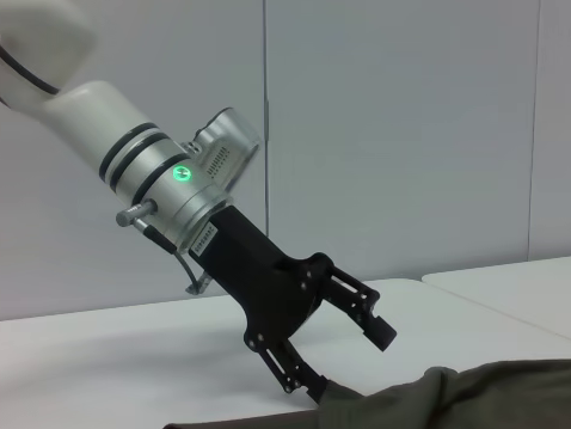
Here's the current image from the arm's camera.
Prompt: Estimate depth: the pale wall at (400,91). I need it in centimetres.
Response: 91.6 centimetres

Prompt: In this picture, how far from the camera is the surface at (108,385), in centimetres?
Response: 59.5 centimetres

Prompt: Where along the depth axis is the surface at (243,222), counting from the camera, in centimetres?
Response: 54.6 centimetres

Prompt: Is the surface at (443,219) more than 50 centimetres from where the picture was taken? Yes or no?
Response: yes

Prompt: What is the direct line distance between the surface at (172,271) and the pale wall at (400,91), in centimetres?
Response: 36.3 centimetres

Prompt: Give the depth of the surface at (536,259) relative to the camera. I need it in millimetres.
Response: 1048 millimetres

